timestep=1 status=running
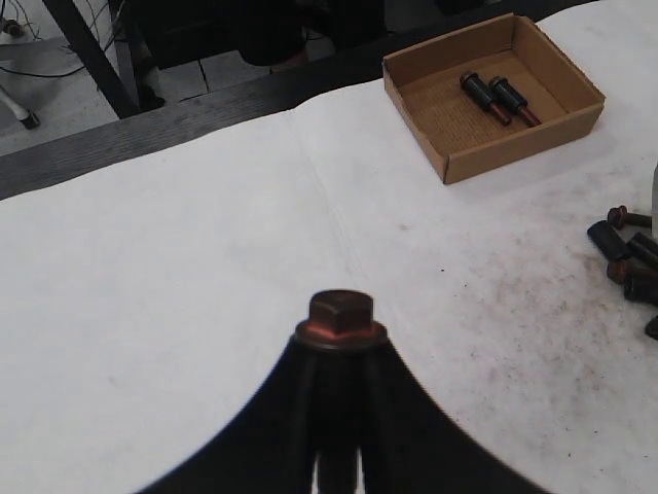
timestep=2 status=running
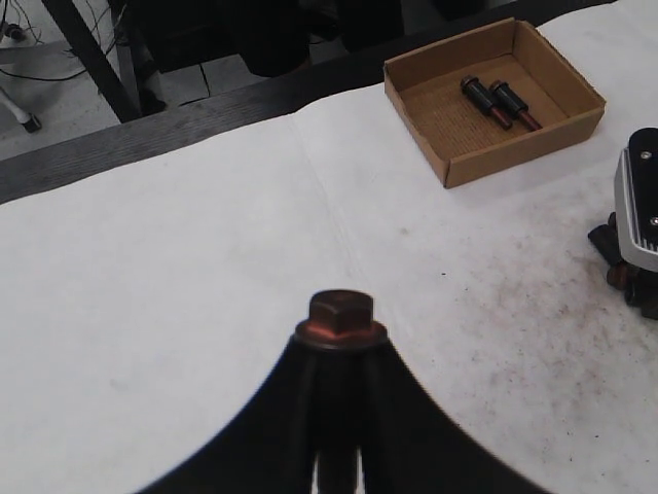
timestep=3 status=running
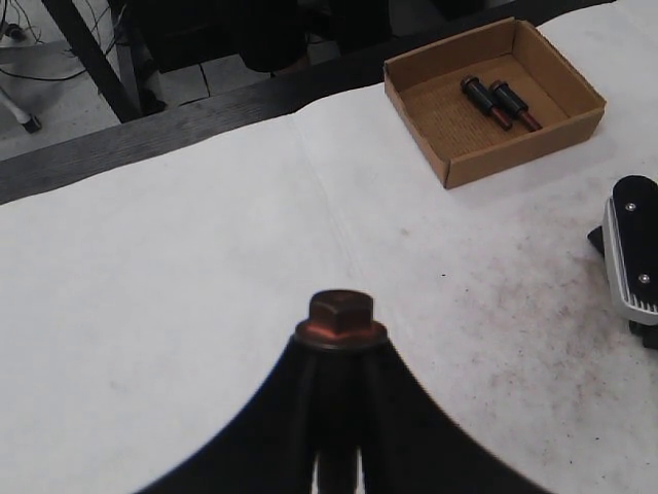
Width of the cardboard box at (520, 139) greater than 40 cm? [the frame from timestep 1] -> no
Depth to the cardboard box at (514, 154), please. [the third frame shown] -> 46 cm, roughly.
